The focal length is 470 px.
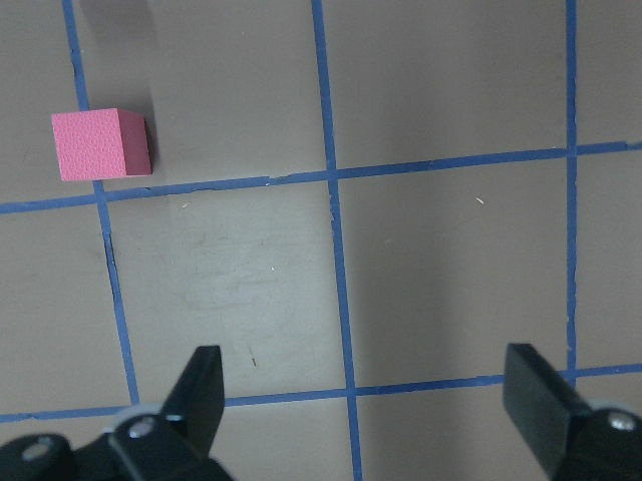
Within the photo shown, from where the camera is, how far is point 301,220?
482mm

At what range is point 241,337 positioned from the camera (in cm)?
50.5

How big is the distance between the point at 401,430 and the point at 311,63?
15.76 inches

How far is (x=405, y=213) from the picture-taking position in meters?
0.48

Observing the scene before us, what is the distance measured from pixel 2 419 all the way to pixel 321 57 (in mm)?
529

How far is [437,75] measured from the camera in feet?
1.49

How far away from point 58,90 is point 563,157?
50.5 cm

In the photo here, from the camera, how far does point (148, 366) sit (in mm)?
512

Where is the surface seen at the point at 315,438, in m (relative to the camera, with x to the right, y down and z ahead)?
(-0.015, 0.223, 0.523)

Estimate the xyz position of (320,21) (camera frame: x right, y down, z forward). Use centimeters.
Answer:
(-0.8, -20.8, 44.9)

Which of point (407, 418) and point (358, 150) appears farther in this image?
point (407, 418)

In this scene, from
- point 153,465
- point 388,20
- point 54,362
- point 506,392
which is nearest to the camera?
point 153,465

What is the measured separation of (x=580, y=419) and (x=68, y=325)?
526 mm

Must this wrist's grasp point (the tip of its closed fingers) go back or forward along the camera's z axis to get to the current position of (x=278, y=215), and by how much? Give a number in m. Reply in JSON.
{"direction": "forward", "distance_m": 0.322}

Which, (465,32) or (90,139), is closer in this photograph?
(90,139)

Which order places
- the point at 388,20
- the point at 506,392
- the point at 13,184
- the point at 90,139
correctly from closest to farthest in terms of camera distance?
1. the point at 506,392
2. the point at 90,139
3. the point at 388,20
4. the point at 13,184

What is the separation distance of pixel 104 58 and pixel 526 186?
0.44m

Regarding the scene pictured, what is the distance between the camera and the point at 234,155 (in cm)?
47.2

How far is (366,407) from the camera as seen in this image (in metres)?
0.52

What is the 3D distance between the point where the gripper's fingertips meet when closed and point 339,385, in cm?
37.3

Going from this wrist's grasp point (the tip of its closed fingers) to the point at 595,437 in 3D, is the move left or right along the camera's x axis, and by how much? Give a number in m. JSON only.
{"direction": "right", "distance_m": 0.042}

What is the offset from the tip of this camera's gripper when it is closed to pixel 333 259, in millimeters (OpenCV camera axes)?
(-7, -18, 329)

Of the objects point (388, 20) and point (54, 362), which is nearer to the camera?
point (388, 20)

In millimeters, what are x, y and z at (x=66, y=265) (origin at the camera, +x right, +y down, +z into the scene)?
(-277, 27, 494)

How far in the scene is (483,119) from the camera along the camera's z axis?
1.514 feet

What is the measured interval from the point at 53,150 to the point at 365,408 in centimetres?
42.4

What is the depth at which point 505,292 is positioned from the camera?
0.49m
